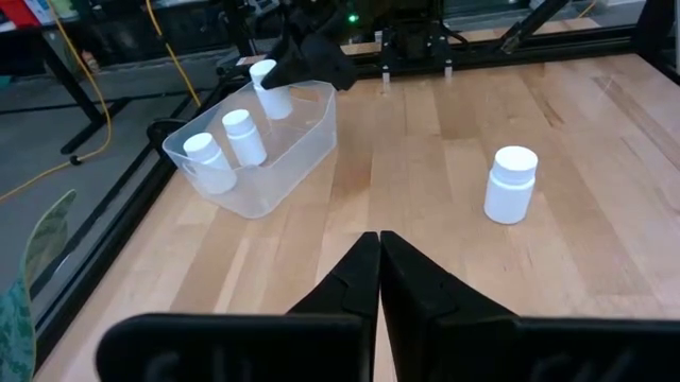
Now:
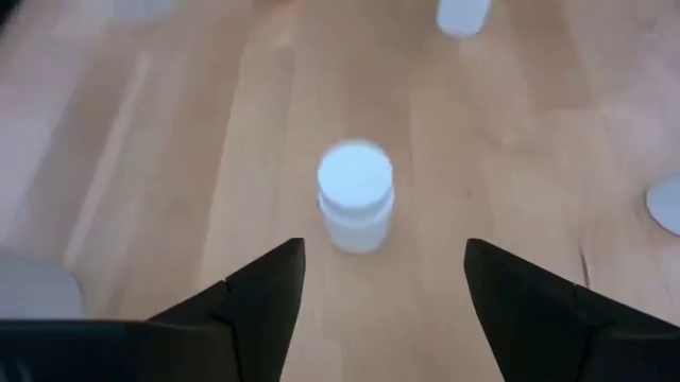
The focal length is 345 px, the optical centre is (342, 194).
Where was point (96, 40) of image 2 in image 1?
[216, 214]
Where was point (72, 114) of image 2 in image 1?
[193, 276]
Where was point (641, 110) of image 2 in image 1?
out of view
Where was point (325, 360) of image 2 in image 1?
out of view
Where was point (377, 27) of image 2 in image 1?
[443, 204]
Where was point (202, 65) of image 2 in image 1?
[297, 236]
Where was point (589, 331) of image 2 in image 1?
on the gripper
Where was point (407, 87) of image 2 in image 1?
[475, 260]
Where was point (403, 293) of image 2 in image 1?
out of view
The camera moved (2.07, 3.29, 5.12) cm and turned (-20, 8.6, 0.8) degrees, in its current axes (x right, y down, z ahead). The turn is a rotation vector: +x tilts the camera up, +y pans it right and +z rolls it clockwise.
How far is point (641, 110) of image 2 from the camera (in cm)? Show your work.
In image 1: out of view, so can't triangulate
Depth ≈ 26.7 cm
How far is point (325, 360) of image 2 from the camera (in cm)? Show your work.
In image 1: out of view, so can't triangulate
Depth ≈ 21.5 cm
